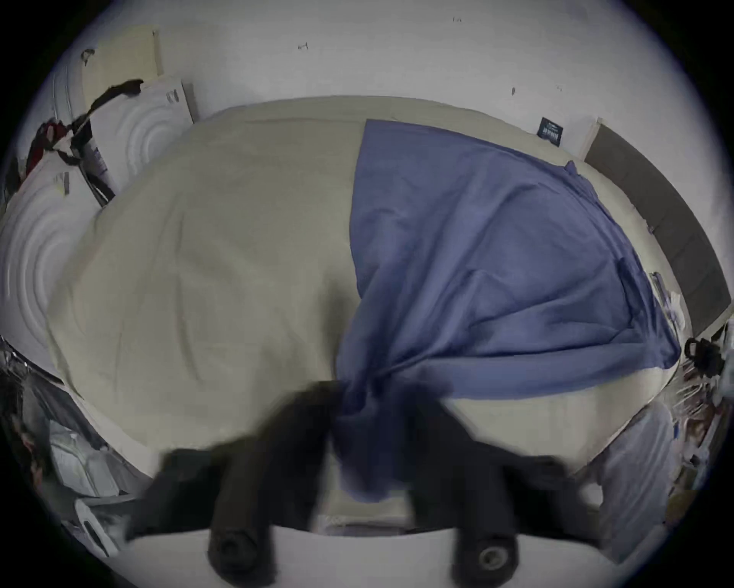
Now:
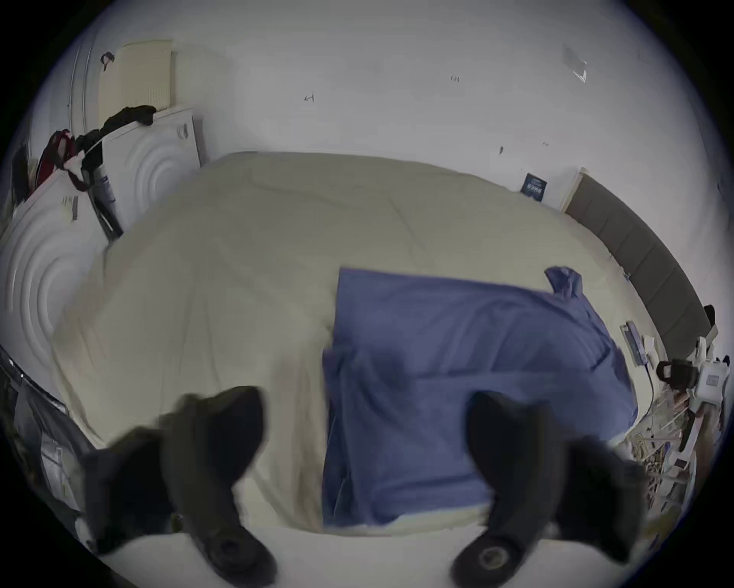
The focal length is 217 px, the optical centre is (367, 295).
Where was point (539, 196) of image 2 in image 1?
[556, 141]
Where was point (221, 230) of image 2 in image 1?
[208, 158]
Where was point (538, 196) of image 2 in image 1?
[555, 141]
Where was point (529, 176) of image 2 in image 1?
[544, 120]
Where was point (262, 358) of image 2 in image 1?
[227, 254]
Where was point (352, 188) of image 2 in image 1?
[351, 111]
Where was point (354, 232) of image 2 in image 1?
[352, 137]
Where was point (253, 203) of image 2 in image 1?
[243, 133]
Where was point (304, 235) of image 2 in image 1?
[295, 143]
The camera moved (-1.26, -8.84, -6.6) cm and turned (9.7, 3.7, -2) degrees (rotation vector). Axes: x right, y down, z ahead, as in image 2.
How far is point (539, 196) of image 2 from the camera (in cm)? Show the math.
Match in image 1: (556, 141)
Lens distortion: too large to triangulate
Depth ≈ 96.8 cm
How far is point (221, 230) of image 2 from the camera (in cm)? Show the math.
Match in image 1: (208, 158)
Lens distortion: too large to triangulate
Depth ≈ 37.4 cm
